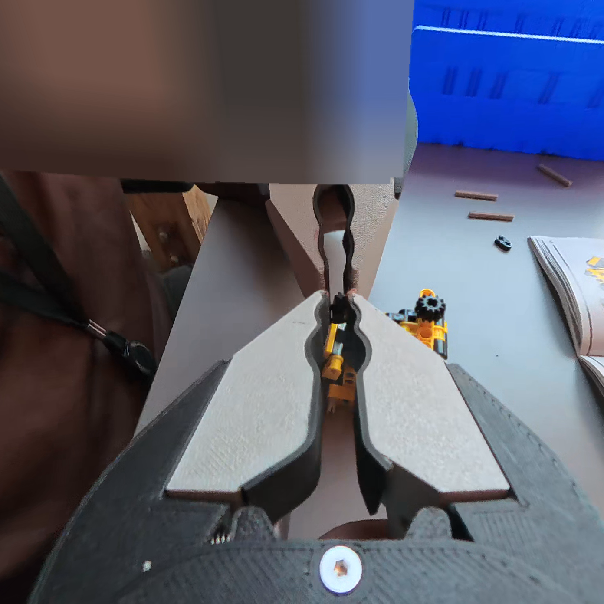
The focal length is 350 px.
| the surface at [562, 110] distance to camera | 0.332 m |
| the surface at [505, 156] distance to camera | 0.372 m |
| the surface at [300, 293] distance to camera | 0.260 m |
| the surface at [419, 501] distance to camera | 0.060 m |
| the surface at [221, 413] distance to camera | 0.080 m |
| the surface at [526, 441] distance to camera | 0.066 m |
